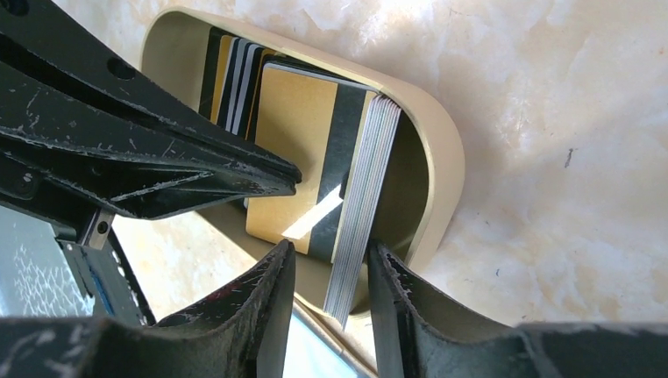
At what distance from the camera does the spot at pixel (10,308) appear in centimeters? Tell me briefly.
It's about 65.8 centimeters away.
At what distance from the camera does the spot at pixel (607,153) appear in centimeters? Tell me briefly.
It's about 13.0 centimeters away.
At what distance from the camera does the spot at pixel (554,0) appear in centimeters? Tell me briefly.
It's about 13.2 centimeters away.
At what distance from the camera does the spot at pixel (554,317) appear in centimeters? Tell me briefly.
It's about 14.9 centimeters away.
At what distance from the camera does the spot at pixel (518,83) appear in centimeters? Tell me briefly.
It's about 14.3 centimeters away.
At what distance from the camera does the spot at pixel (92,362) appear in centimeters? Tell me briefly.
It's about 3.2 centimeters away.
